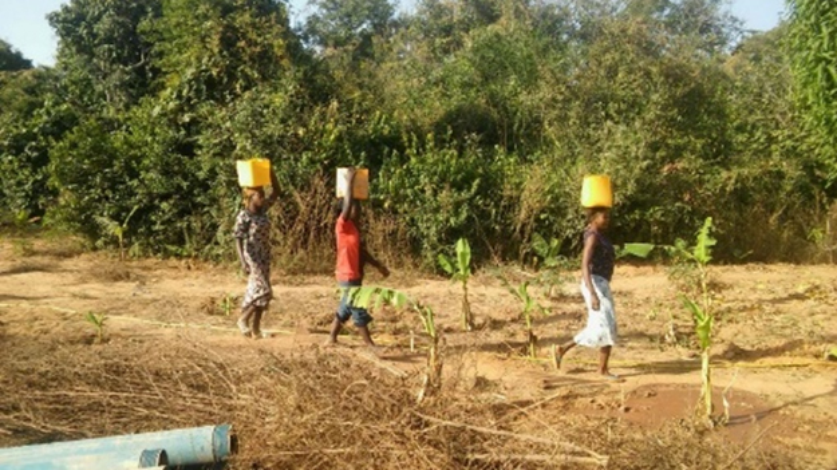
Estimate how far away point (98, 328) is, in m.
7.59
